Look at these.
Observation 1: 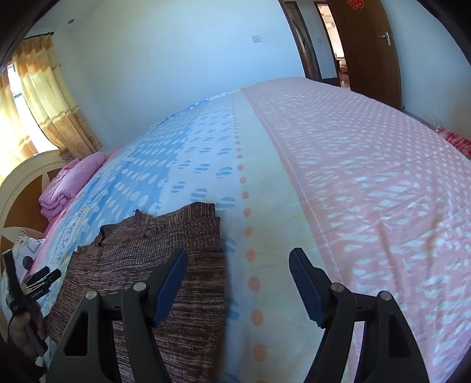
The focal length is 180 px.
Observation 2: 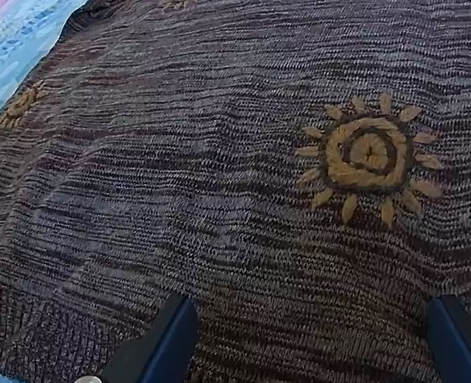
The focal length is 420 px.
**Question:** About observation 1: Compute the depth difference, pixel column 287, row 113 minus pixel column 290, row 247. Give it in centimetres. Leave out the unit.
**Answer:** 24.7

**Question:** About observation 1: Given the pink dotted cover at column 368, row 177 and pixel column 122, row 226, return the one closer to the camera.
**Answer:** pink dotted cover at column 368, row 177

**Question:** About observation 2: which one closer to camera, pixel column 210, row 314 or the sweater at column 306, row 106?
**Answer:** pixel column 210, row 314

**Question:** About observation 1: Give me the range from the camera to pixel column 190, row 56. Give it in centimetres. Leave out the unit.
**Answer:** 143.4

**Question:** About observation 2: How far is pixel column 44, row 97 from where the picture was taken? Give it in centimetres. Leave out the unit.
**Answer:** 29.1

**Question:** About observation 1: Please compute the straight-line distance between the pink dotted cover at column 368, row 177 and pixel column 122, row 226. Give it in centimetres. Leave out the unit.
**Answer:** 40.8

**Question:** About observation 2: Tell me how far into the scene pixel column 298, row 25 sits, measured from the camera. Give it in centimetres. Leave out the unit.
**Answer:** 21.1

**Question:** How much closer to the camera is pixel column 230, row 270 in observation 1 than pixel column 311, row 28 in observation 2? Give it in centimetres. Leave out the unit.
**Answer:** 3.5

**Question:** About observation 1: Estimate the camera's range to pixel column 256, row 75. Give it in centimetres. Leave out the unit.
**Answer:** 163.0

